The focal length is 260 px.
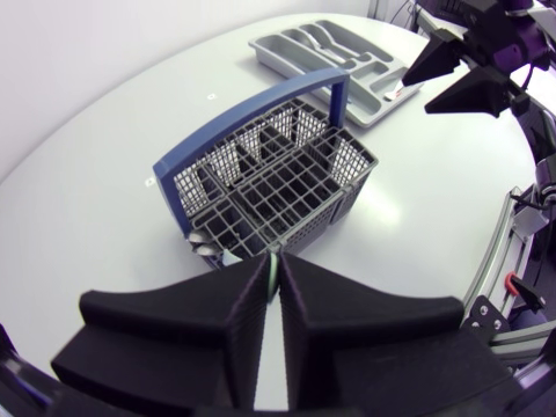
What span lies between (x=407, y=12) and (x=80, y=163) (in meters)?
1.704

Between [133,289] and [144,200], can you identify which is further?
[144,200]

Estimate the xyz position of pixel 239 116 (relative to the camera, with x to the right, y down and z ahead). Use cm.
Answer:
(-2.9, -6.9, 18.8)

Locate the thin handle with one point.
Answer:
[272,268]

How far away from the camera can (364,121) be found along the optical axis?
1.443 ft

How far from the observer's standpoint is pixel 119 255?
1.160ft

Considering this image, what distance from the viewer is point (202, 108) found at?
1.642 ft

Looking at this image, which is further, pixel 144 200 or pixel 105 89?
pixel 105 89

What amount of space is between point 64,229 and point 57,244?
0.033 meters

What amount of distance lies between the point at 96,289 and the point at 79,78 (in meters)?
0.519

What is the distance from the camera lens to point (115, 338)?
3.9cm

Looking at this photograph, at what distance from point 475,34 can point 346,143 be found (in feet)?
0.678

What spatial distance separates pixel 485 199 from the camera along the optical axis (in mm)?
403

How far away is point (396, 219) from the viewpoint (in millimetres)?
387

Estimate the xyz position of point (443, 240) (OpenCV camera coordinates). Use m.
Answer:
(0.270, 0.057, 0.368)

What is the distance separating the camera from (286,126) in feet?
1.058

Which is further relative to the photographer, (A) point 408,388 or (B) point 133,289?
(B) point 133,289

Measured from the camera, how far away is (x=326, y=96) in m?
0.472
